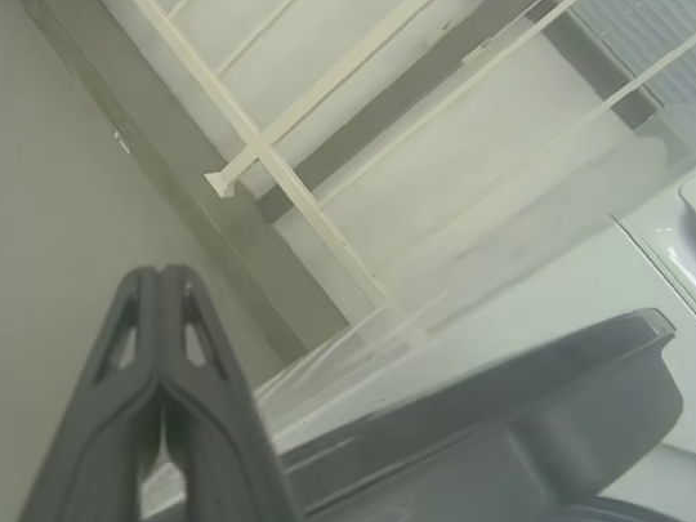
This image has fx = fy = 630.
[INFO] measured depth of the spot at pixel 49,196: 1.02 m.
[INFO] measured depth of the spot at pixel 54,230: 0.99 m.
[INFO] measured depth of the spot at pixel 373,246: 1.29 m.
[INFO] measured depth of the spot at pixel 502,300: 0.47 m.
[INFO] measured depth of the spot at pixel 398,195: 1.25 m.
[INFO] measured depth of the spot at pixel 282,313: 1.18 m.
